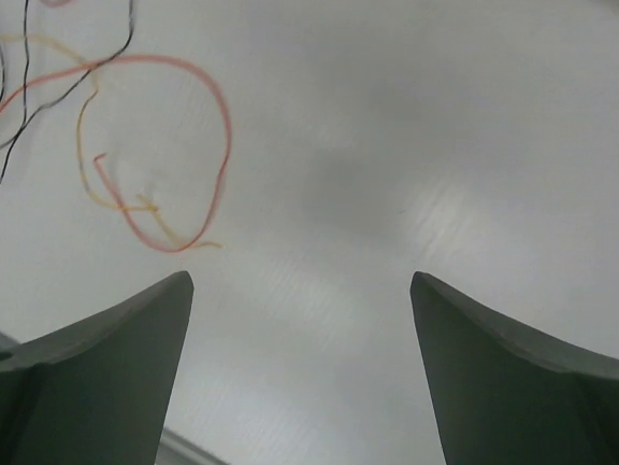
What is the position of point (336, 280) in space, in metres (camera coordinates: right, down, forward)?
(0.020, 0.035, 0.311)

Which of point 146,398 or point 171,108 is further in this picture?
point 171,108

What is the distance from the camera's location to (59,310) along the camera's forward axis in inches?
13.77

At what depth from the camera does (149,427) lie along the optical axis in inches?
4.31

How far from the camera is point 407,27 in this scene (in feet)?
0.883

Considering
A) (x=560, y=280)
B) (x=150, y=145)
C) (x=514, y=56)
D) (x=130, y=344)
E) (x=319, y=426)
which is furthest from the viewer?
(x=319, y=426)

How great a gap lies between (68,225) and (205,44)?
18.1 centimetres

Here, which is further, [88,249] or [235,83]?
[88,249]

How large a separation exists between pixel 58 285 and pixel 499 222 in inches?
13.79

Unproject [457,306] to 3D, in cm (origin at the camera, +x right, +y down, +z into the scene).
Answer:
(3.8, 1.9, 10.8)

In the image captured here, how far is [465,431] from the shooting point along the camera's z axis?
0.100 metres

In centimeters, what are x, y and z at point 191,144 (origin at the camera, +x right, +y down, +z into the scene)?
(-8.7, -6.5, 30.8)

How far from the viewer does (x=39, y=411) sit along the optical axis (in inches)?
2.51

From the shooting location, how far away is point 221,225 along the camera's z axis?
316mm

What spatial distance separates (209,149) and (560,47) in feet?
0.787

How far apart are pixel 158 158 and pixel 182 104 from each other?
0.145 ft

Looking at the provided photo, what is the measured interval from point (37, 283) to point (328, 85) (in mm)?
291

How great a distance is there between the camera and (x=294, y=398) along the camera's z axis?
337 millimetres

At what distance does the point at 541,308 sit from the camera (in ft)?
0.960

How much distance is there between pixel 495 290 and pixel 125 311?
0.262 m

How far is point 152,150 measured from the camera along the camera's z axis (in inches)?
12.34

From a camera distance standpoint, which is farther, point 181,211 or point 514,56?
point 181,211

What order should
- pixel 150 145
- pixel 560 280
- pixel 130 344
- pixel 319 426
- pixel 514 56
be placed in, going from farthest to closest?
pixel 319 426, pixel 150 145, pixel 560 280, pixel 514 56, pixel 130 344
